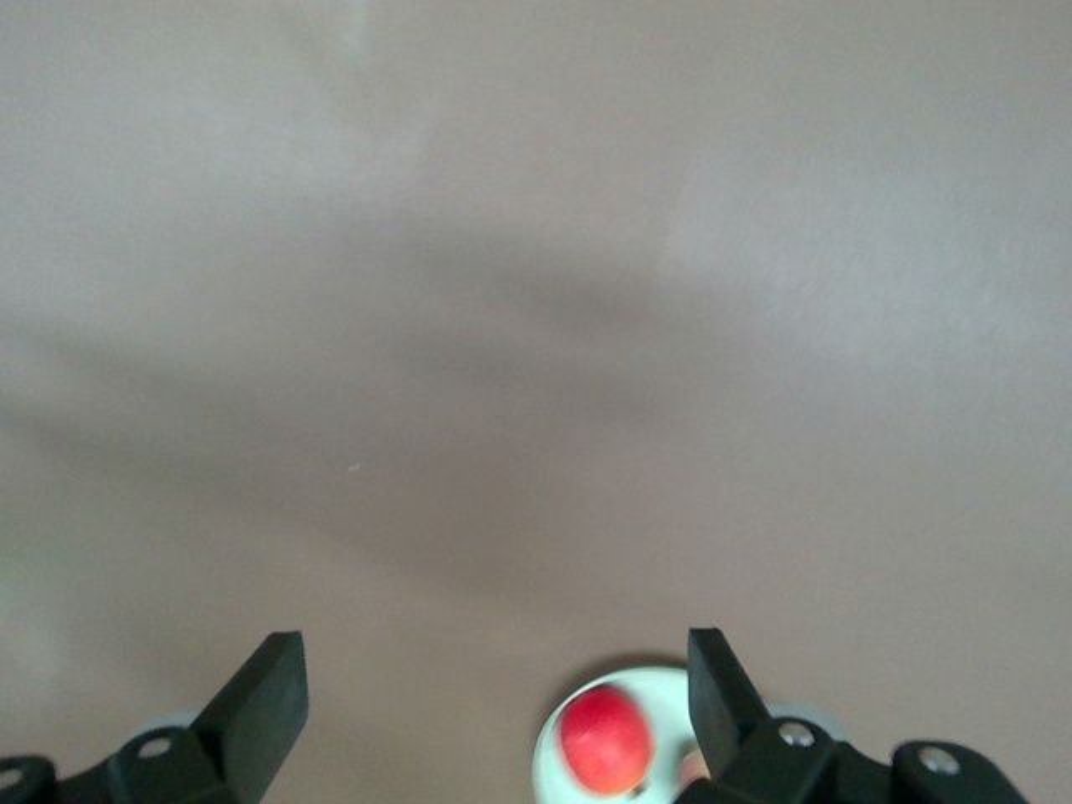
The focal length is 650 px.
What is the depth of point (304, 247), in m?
0.556
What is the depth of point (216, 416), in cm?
61.5
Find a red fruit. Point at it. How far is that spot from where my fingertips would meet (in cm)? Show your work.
Where the fingertips would meet: at (497, 640), depth: about 16.4 cm
Red fruit: at (605, 736), depth: about 49.8 cm
Forward = object depth - fingertip depth = 49.8 - 16.4 = 33.4 cm
Right of the fingertips: about 6.1 cm
Down from the fingertips: about 19.7 cm
Distance = sqrt(forward^2 + right^2 + down^2) = sqrt(33.4^2 + 6.1^2 + 19.7^2) = 39.3 cm
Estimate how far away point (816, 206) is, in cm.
44.6
